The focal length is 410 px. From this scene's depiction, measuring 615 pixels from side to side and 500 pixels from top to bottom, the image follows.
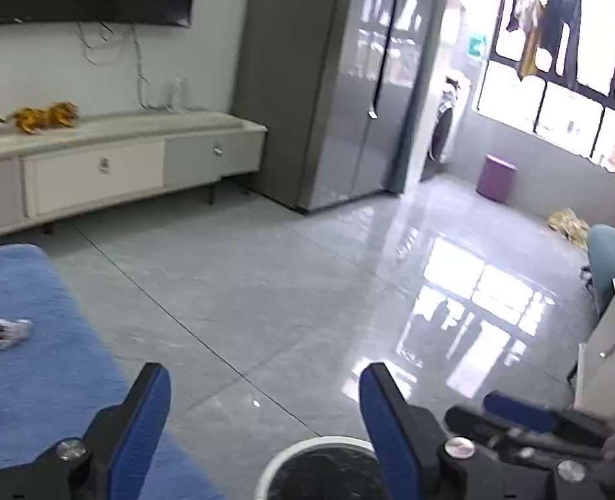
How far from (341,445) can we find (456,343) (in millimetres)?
918

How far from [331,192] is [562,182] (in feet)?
8.353

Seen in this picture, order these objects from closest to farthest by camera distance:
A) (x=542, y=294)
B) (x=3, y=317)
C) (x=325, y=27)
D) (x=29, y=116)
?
(x=3, y=317), (x=29, y=116), (x=325, y=27), (x=542, y=294)

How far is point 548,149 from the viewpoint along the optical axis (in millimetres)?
3211

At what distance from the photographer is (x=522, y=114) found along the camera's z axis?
3.341m

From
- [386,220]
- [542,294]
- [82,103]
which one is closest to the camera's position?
[82,103]

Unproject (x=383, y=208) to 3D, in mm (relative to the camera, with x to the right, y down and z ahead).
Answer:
(469, -252, 2442)

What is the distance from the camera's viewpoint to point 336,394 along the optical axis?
3.340 feet

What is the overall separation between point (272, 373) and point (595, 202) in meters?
3.535

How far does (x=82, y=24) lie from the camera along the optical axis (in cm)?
123.4

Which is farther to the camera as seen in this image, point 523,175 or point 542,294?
point 523,175

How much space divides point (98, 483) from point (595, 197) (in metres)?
4.082

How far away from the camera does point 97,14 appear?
121.8 centimetres

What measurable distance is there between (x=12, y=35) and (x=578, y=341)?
2670 millimetres

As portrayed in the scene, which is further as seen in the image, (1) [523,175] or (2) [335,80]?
(1) [523,175]

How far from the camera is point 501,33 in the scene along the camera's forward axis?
319.3 cm

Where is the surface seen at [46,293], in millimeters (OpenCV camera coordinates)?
(-305, 50, 402)

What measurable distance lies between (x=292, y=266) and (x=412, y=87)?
4.956ft

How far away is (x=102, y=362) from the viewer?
0.345 m

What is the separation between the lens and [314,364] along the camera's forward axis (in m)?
1.106

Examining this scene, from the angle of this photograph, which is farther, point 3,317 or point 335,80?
point 335,80

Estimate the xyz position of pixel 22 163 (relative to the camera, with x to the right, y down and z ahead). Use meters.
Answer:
(-0.929, -0.299, 1.070)

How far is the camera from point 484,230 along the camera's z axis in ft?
8.443
